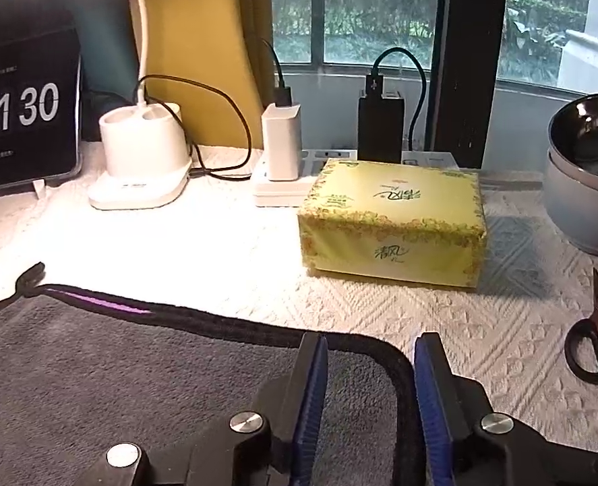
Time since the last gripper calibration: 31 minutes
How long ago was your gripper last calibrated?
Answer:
31 minutes ago
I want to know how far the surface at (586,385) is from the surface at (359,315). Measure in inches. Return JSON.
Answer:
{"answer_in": 5.7}
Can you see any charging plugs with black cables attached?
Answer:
Yes, near the window.
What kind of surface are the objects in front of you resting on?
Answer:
They are on a surface covered with a cream, textured cloth, near a window.
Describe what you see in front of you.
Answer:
My two gripper jaws reach over a grey cloth with a black edge, with a yellow tissue pack, plugged-in chargers, a white lamp base, a digital clock display, a bowl and scissors handles beyond it.
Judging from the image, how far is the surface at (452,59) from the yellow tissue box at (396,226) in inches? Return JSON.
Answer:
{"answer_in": 11.4}
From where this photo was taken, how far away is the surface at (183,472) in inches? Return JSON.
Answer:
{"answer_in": 2.8}
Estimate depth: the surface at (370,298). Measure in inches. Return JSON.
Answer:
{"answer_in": 10.4}
